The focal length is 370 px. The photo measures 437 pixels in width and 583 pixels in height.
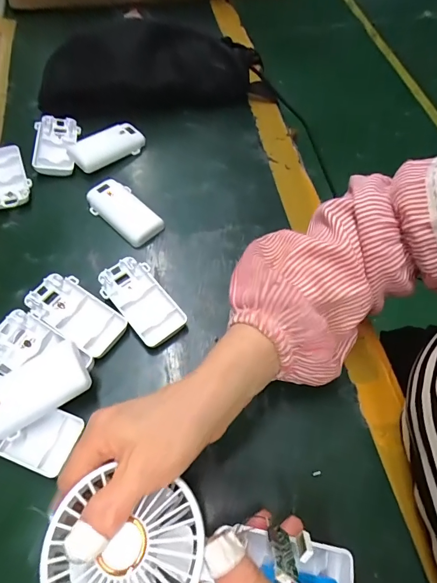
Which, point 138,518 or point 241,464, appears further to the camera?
point 241,464

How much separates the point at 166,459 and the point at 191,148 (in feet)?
1.300

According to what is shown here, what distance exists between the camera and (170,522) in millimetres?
207

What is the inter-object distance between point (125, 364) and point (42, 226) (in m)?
0.195

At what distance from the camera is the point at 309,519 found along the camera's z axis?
0.284m

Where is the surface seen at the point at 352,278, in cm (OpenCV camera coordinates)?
(9.9, -0.9, 27.4)

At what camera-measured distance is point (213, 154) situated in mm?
479

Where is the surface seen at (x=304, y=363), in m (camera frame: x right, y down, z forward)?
(0.062, 0.052, 0.267)

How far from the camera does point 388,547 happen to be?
27.2 centimetres

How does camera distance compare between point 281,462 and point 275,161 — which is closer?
point 281,462

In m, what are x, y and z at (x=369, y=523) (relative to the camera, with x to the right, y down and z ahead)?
(0.114, 0.175, 0.279)

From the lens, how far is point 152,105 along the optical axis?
20.21 inches

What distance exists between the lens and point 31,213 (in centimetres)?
42.1

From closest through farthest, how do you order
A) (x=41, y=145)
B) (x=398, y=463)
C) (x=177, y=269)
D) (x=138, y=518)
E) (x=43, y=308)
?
(x=138, y=518), (x=398, y=463), (x=43, y=308), (x=177, y=269), (x=41, y=145)

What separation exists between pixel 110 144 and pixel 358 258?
344 mm

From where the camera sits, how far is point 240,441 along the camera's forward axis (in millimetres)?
307

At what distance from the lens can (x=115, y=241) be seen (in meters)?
0.410

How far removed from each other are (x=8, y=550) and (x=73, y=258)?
0.833 feet

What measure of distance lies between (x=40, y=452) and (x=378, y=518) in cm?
26.3

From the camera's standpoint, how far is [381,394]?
13.09 inches

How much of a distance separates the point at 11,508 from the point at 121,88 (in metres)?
0.493

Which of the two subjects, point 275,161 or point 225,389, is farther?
point 275,161

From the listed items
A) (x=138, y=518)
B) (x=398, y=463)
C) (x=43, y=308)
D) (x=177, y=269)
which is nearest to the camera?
(x=138, y=518)
